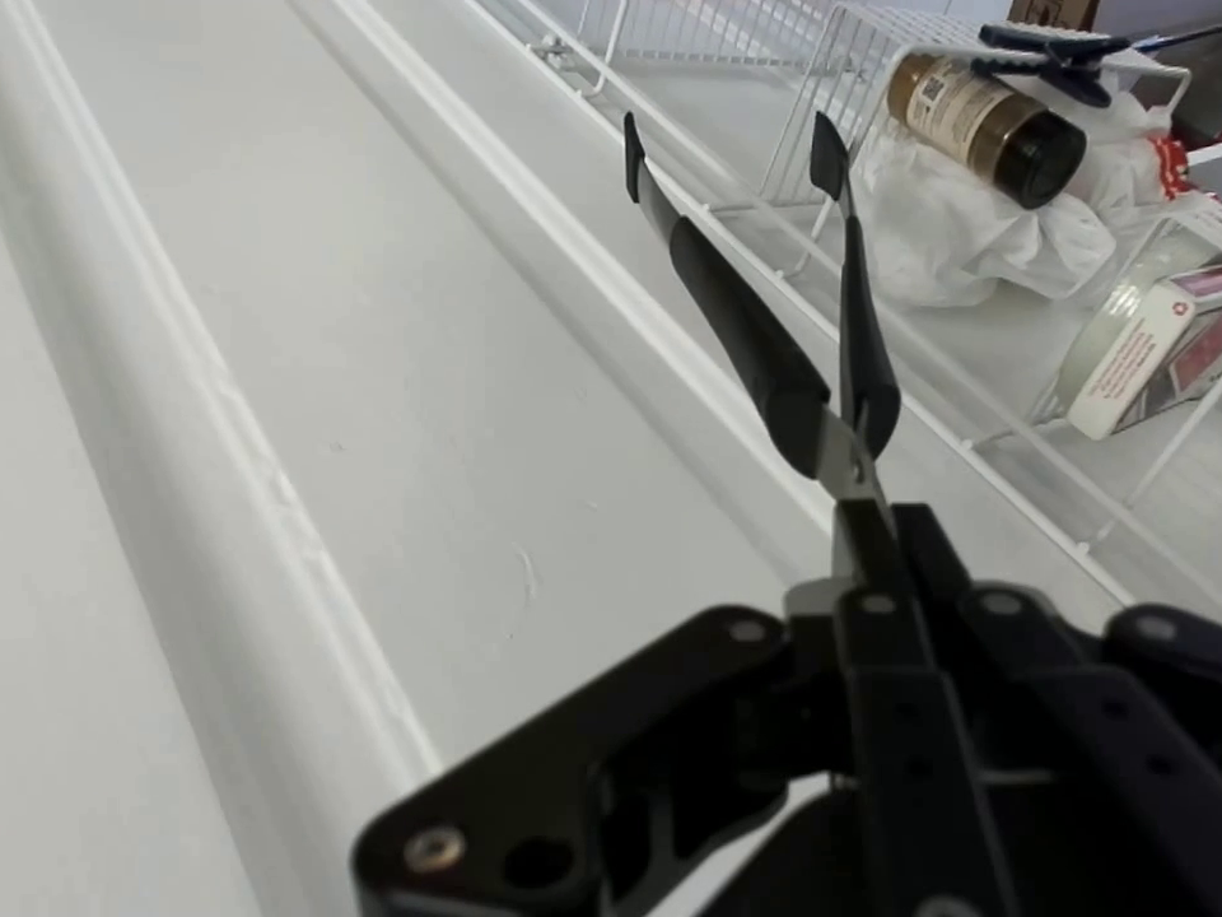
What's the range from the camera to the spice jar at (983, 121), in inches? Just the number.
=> 18.3
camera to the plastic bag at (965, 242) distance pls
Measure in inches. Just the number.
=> 18.6
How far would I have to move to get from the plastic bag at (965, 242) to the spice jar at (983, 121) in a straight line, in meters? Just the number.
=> 0.059
